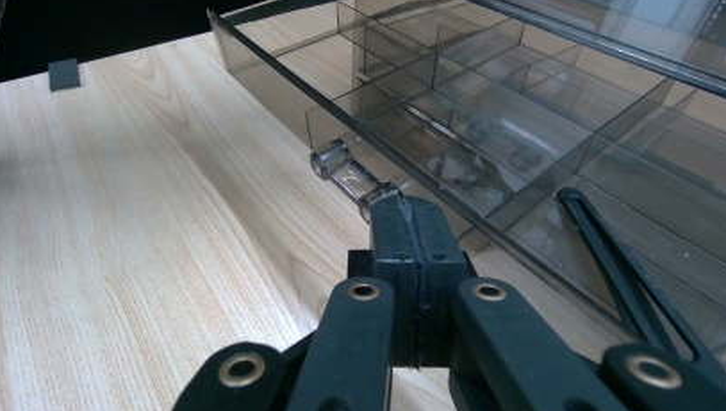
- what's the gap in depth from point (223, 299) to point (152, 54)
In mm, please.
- 163 mm.
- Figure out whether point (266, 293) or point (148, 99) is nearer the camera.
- Point (266, 293).
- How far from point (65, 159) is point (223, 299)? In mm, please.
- 156 mm.
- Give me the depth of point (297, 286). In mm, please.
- 184 mm.
